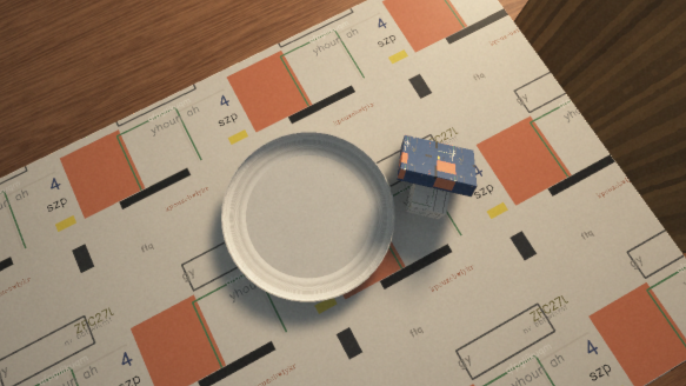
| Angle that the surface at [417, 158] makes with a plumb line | 57 deg |
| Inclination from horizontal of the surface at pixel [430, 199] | 0 deg |
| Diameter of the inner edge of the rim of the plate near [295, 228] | 8.5 in |
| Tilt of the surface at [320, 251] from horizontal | 0 deg |
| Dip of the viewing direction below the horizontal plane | 76 deg |
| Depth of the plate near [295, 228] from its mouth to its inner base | 0.5 in |
